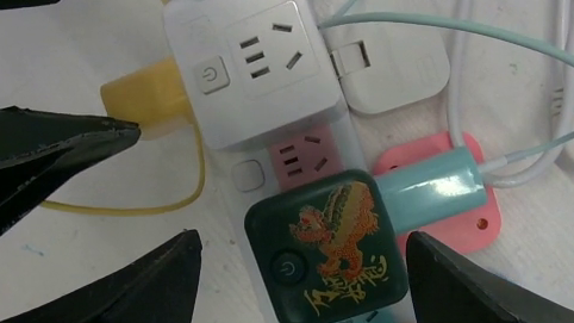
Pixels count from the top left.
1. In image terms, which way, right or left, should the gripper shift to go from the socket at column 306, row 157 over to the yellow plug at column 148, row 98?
left
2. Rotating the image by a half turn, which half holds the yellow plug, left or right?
right
